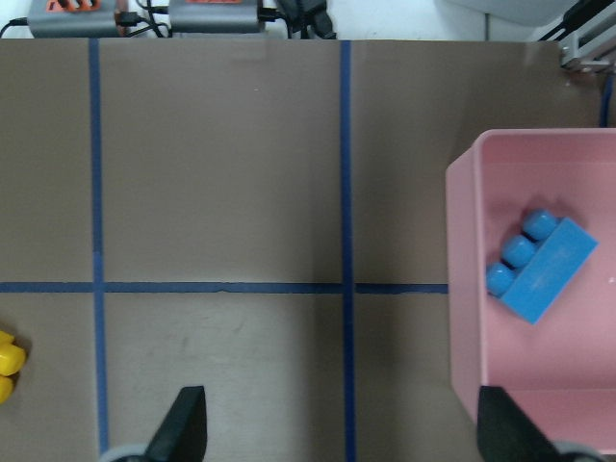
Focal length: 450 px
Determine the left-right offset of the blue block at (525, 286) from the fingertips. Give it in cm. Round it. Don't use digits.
eighteen centimetres right

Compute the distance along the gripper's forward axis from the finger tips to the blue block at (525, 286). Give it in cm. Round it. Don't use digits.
twenty-five centimetres

